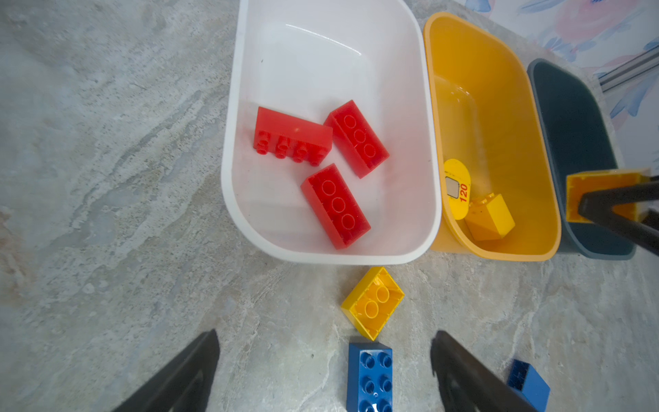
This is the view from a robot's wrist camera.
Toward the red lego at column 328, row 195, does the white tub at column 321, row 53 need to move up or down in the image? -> Down.
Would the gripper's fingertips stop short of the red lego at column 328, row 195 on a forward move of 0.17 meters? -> No.
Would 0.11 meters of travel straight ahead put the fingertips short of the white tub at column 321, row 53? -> Yes.
